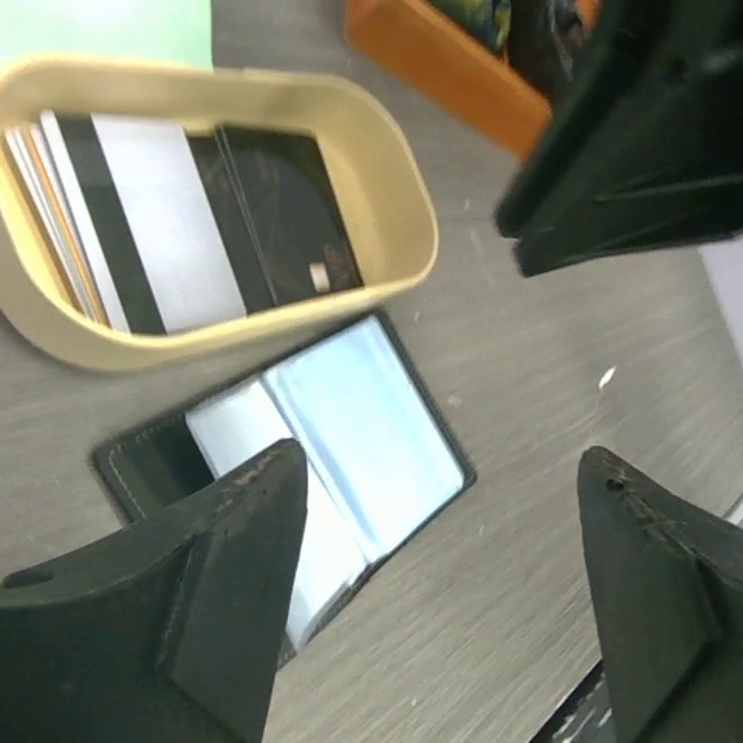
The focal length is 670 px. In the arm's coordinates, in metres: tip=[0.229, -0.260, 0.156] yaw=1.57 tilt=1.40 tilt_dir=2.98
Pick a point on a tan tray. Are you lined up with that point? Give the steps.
Tan tray: at (75, 84)
Where the gripper would land, going straight down: (167, 549)
Error right in the image ≈ -0.078 m
Error up in the image ≈ 0.138 m
Image right, in the arm's axes = (cos(yaw), sin(yaw)) = (cos(1.57), sin(1.57)) = (0.001, 1.000)
Image up, in the arm's axes = (-sin(yaw), cos(yaw)) = (-1.000, 0.001)
Move = error right × image right + error up × image up = -0.078 × (0.001, 1.000) + 0.138 × (-1.000, 0.001) = (-0.138, -0.078) m
New position = tip + move = (0.229, -0.260) + (-0.138, -0.078) = (0.091, -0.338) m
Distance to move = √((-0.138)² + (-0.078)²) = 0.159 m
Lined up (within 0.02 m)? 0.159 ≥ 0.02, so no
